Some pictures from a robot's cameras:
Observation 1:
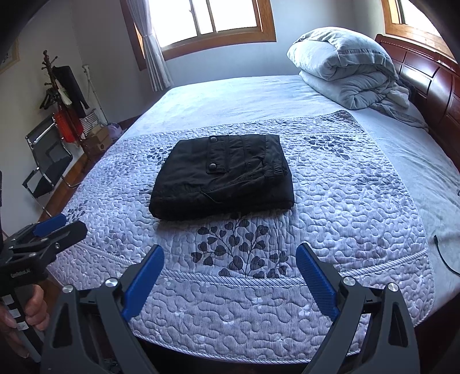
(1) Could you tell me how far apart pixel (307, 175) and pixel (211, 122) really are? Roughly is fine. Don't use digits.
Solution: Fifty-four centimetres
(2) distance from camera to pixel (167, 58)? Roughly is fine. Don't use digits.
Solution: One hundred fifty-four centimetres
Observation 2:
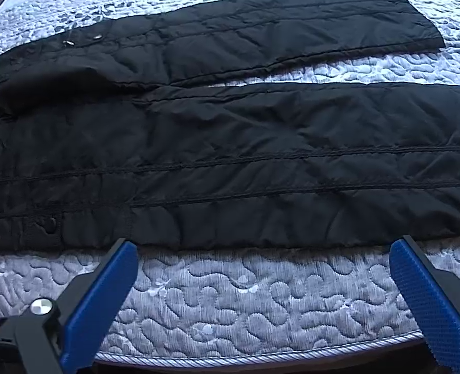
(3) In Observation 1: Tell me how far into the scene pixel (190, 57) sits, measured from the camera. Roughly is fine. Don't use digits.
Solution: One hundred fifty-three centimetres
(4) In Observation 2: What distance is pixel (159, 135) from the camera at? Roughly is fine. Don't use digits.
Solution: Thirty-six centimetres
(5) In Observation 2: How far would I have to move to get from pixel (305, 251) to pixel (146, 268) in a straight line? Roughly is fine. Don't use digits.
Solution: Sixteen centimetres
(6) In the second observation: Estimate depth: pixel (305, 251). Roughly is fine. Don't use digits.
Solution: Thirty centimetres
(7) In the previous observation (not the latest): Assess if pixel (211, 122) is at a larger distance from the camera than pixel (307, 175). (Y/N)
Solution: Y
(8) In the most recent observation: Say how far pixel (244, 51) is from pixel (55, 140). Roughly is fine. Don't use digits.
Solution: Twenty-nine centimetres
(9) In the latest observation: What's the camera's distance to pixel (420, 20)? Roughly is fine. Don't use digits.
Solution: Thirty-nine centimetres
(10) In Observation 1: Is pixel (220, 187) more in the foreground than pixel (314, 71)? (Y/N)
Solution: Y
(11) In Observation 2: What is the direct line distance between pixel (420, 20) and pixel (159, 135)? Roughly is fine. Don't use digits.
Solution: Forty-five centimetres
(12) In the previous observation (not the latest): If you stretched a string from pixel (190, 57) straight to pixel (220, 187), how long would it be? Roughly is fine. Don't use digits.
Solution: Two hundred two centimetres
